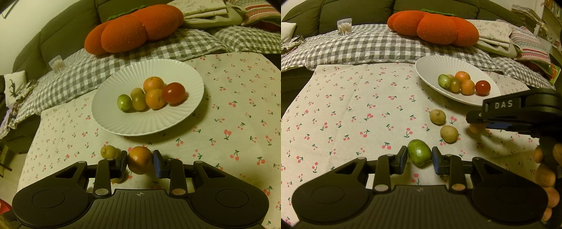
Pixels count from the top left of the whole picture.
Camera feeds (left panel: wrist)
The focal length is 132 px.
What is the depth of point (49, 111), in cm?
38.7
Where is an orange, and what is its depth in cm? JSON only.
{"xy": [140, 159], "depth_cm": 12.3}
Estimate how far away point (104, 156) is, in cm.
18.9
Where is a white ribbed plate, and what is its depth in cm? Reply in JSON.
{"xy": [140, 123], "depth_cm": 19.9}
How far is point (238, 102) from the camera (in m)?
0.183
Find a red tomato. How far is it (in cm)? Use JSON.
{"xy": [173, 93], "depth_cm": 19.0}
